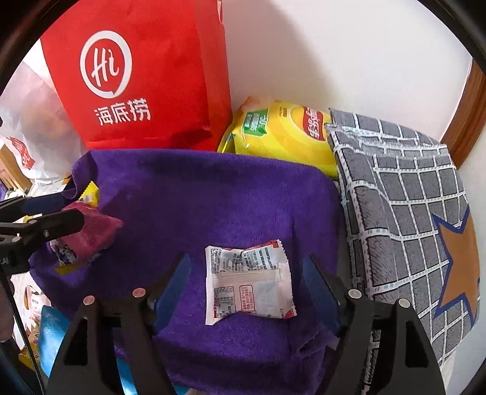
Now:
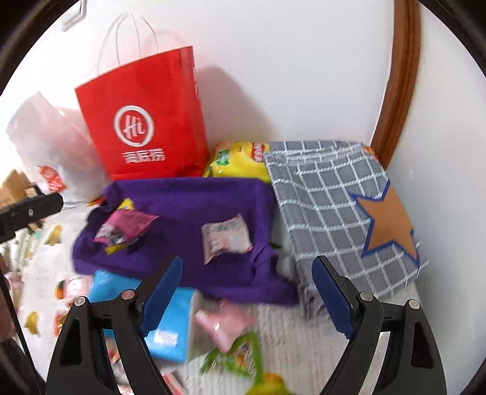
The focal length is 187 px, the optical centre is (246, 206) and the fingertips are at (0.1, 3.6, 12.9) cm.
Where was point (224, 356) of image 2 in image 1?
out of view
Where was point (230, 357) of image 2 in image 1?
out of view
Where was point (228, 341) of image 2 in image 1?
out of view
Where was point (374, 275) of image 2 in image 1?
[437, 341]
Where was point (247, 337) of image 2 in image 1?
out of view
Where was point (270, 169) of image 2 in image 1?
[344, 157]
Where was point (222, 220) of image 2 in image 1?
[243, 246]
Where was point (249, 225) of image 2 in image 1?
[291, 256]
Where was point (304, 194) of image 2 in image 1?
[389, 212]
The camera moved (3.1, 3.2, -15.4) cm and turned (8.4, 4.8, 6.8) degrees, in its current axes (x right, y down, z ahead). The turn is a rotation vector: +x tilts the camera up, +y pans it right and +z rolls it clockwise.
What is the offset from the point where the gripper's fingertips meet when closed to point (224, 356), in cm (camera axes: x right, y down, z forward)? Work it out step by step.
In image 1: out of view, so can't triangulate
Depth by eye ≈ 14.5 cm
Right of the camera ≈ -2.3 cm
Down from the camera ≈ 15.3 cm
From the fingertips = (right, down, depth) - fingertips = (-2.3, 15.3, 14.5) - (0.1, 3.6, 12.9) = (-2.4, 11.7, 1.6) cm
Between the fingers? no
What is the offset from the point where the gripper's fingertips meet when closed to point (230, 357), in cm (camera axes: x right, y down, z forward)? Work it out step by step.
In image 1: out of view, so can't triangulate
Depth by eye ≈ 14.6 cm
Right of the camera ≈ -1.7 cm
Down from the camera ≈ 15.5 cm
From the fingertips = (right, down, depth) - fingertips = (-1.7, 15.5, 14.6) - (0.1, 3.6, 12.9) = (-1.8, 11.9, 1.7) cm
Between the fingers? no
